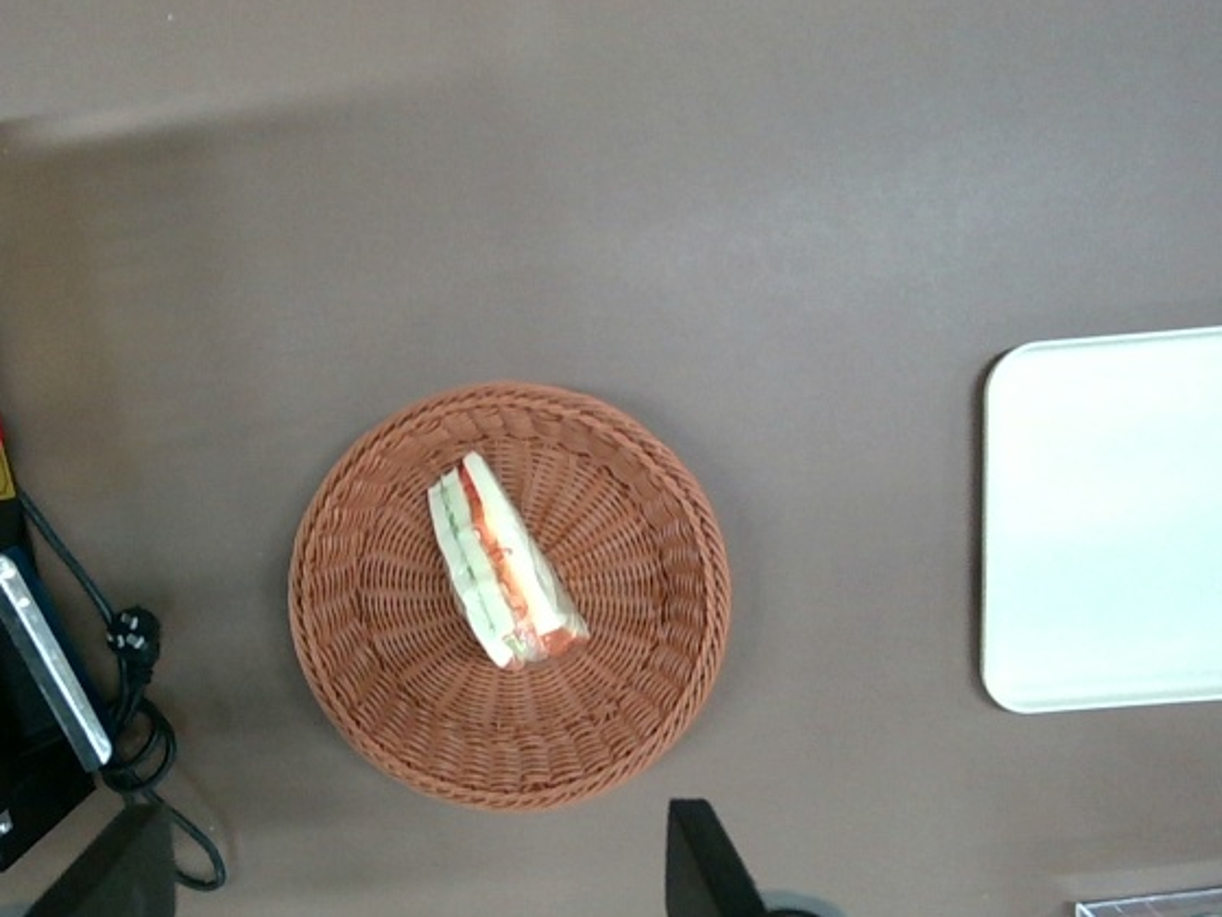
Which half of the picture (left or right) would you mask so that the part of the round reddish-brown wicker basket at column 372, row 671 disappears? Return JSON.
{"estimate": "left"}

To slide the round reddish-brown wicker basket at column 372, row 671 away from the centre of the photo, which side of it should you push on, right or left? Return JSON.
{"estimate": "right"}

